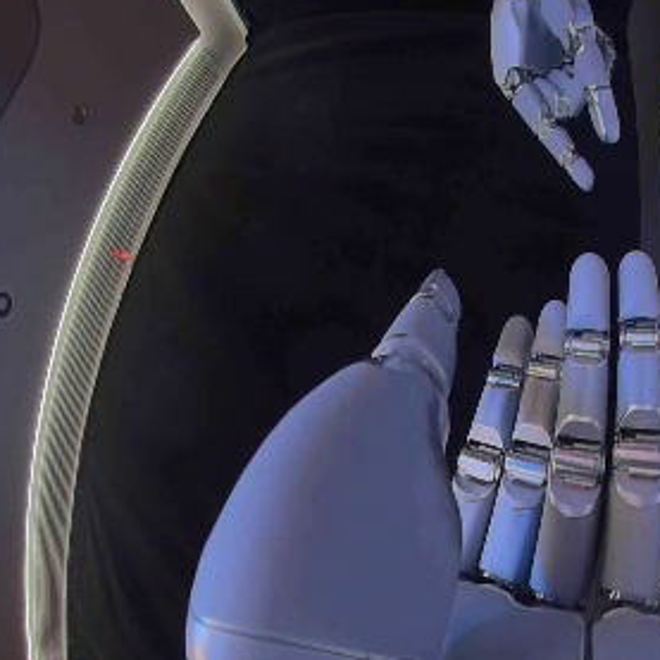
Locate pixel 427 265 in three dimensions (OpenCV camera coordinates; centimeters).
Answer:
(19.8, -11.0, 65.1)

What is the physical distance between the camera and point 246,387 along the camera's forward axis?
2.481 ft

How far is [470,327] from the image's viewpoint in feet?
1.903

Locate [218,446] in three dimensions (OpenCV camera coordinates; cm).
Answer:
(-27.6, 21.3, 75.1)

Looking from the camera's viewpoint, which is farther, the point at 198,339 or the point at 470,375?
the point at 198,339

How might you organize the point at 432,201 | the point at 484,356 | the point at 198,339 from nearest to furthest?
the point at 484,356, the point at 432,201, the point at 198,339

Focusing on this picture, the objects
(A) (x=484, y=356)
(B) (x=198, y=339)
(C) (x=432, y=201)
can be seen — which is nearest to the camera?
(A) (x=484, y=356)

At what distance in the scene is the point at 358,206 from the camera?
0.759m

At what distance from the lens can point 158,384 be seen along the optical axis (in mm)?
885

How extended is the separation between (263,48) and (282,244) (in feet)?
2.757

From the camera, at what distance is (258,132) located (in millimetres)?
995

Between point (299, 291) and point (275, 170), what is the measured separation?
0.339 metres

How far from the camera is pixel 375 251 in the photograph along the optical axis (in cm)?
70.9

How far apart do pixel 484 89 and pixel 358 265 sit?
51.6cm

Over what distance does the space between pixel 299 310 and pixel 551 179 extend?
0.615 metres

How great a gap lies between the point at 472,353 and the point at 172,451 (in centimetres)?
76.4

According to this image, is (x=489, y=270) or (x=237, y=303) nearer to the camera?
(x=489, y=270)

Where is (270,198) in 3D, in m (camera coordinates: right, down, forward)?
(-0.170, -0.286, 0.881)

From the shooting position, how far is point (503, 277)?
1.894 ft

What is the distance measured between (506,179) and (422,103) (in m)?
0.297

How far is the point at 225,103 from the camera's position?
1149 mm

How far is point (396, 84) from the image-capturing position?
2.713 ft

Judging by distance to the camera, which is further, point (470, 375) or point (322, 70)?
point (322, 70)
